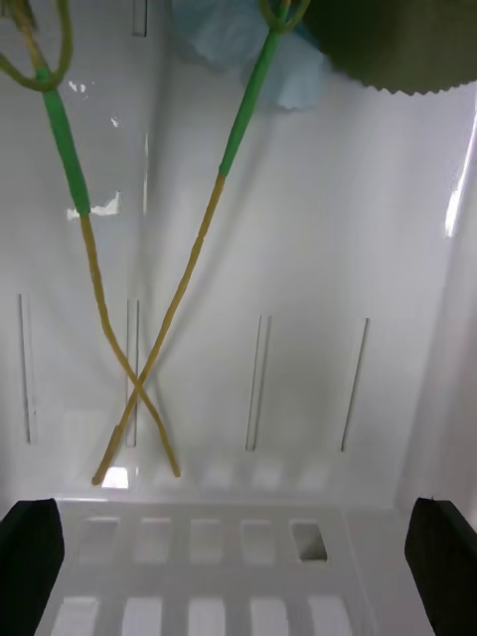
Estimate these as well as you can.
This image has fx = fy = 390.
the serrated green leaf at (398, 46) depth = 6 inches
pixel (249, 385) farther than the pale blue bloom at (235, 46) by = 2 inches
pixel (194, 39) or pixel (219, 586) farther away = pixel (219, 586)
straight-line distance pixel (219, 586) to the serrated green leaf at (398, 46) = 9 inches
viewer distance to pixel (435, 331) = 7 inches
pixel (249, 385) / the pale blue bloom at (235, 46) distance = 6 inches
pixel (205, 294) depth (from camera) = 7 inches
farthest of pixel (430, 597) and pixel (418, 468) = pixel (418, 468)
